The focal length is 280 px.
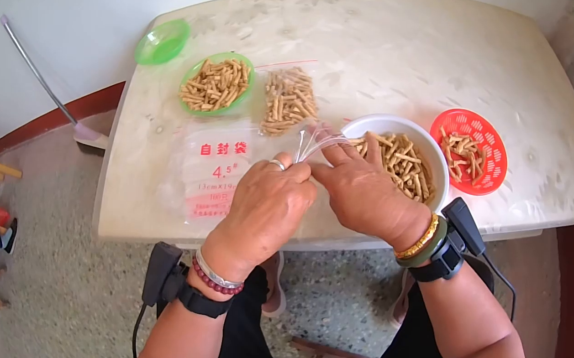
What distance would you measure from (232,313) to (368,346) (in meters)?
0.59

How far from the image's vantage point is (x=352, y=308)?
79.2cm

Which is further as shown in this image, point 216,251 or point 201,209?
point 201,209

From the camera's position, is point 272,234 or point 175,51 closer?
point 272,234

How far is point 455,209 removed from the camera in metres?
0.28

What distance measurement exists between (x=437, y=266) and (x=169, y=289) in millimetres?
284

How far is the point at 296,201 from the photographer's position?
0.909ft

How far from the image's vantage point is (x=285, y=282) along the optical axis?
0.84 meters

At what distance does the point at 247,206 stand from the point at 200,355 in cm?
18.5

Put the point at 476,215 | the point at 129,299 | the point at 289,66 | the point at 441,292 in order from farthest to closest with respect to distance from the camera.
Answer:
the point at 129,299
the point at 289,66
the point at 476,215
the point at 441,292

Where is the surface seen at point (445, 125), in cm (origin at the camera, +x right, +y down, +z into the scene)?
(29.8, -10.7, 46.4)

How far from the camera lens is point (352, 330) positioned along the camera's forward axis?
30.32 inches

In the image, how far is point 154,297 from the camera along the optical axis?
264mm

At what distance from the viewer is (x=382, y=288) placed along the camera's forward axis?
0.81 metres

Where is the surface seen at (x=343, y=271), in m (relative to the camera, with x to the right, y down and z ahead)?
(0.178, 0.289, 0.841)

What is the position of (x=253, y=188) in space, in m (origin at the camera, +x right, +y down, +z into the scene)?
(-0.034, 0.009, 0.285)

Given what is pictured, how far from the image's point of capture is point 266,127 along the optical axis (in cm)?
49.6

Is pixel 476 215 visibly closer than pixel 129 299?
Yes

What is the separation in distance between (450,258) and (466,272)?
0.04 m

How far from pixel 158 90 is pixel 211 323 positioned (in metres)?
0.56

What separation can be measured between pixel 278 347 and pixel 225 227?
2.231 ft

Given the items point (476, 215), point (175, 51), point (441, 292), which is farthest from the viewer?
point (175, 51)

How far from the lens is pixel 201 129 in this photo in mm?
532
